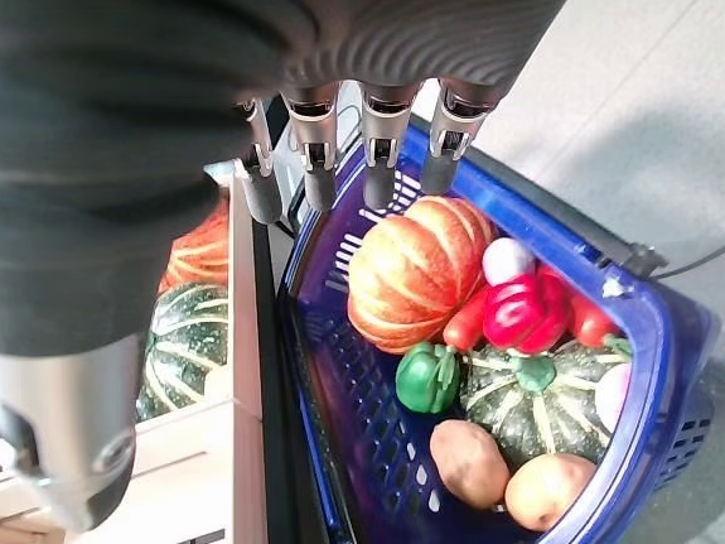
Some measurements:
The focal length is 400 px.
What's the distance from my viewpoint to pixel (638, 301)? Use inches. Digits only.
8.5
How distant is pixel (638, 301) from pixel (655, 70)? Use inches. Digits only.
24.1
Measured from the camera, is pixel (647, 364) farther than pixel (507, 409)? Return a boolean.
False
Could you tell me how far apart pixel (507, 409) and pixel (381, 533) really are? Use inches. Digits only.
7.4
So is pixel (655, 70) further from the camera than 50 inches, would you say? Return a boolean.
False
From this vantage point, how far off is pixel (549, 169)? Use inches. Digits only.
27.1
